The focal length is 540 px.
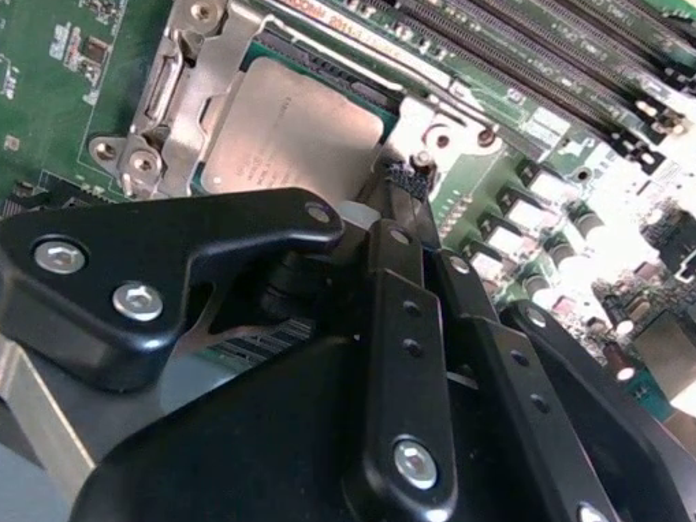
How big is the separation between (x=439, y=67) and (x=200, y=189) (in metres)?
0.075

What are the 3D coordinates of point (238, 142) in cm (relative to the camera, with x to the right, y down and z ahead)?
(-2.9, -3.2, 14.5)

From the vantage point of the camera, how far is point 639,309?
17.9cm

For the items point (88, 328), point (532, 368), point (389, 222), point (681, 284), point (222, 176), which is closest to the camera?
point (88, 328)

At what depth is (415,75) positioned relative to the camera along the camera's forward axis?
0.140 m

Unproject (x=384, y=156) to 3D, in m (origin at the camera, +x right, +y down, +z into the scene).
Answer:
(0.010, -0.029, 0.149)

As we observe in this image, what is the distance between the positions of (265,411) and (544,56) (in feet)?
0.375

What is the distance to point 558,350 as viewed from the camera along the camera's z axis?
0.362 feet

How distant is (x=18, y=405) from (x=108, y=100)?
0.331ft

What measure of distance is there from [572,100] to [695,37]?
3.0 cm

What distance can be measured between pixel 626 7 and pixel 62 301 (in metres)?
0.138

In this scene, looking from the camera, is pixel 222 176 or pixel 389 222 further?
pixel 222 176

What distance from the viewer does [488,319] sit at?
0.353 feet

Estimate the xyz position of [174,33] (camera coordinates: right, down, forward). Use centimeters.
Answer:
(-4.4, -5.7, 13.3)

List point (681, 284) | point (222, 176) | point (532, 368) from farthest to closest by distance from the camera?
point (681, 284)
point (222, 176)
point (532, 368)

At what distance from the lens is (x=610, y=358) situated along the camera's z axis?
7.50 inches

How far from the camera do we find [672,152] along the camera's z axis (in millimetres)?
135

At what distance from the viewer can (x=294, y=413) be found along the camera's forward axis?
73mm

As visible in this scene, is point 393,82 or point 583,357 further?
point 393,82

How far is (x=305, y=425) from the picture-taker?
0.072m

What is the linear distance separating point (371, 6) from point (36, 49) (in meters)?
0.090

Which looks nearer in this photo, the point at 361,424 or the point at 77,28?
the point at 361,424

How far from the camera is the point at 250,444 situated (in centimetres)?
6.6
